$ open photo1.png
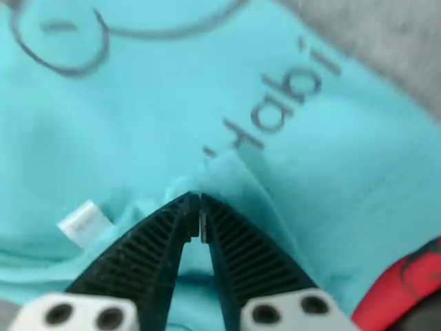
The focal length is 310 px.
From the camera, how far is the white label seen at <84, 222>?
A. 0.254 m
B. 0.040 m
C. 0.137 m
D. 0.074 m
C

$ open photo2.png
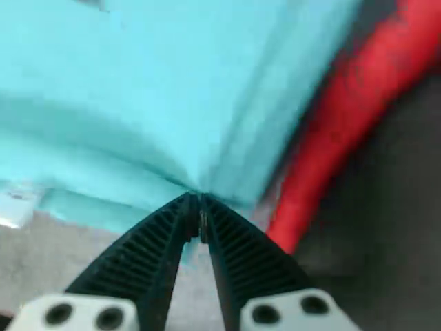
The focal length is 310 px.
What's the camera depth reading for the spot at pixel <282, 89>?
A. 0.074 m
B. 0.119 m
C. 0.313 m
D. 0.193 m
B

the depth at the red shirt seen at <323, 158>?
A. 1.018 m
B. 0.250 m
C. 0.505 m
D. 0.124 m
D

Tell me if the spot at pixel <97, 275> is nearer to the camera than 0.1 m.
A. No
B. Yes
B

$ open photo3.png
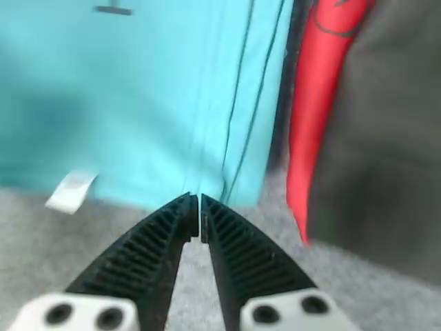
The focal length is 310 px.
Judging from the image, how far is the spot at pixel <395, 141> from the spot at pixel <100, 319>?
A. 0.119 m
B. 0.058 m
A

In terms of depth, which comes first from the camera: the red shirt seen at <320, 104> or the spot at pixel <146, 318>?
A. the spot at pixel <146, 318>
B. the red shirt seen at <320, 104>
A

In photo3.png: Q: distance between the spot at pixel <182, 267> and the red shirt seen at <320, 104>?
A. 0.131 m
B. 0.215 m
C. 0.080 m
A

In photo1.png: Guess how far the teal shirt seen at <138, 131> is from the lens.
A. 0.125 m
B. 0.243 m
A

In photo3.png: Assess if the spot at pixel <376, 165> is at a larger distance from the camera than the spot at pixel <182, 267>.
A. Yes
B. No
B

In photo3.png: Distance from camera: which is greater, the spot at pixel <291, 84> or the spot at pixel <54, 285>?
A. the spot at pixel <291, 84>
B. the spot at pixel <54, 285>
B

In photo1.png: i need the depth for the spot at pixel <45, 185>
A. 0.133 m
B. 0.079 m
A

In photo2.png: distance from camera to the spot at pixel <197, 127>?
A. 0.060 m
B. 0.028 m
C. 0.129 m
C

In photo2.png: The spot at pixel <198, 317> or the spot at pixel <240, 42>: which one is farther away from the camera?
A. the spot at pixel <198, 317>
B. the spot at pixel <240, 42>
A

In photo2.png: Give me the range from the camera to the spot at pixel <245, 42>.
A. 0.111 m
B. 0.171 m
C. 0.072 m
A

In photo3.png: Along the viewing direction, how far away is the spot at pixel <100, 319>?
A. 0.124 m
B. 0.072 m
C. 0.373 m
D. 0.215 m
B

